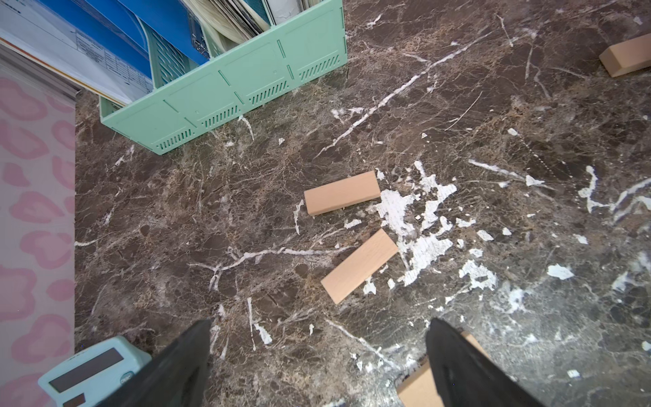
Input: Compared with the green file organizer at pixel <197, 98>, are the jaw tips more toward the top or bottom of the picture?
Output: Bottom
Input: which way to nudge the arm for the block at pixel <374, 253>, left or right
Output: Right
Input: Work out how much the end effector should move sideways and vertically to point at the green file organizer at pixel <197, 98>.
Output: 6.3 inches to the left, 2.7 inches up
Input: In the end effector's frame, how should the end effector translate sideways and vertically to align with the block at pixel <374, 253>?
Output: 2.4 inches to the right, 2.8 inches down
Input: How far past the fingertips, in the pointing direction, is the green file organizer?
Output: 10.5 inches
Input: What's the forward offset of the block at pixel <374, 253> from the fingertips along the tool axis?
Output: 5.4 inches
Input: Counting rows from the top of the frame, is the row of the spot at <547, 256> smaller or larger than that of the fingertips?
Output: Smaller
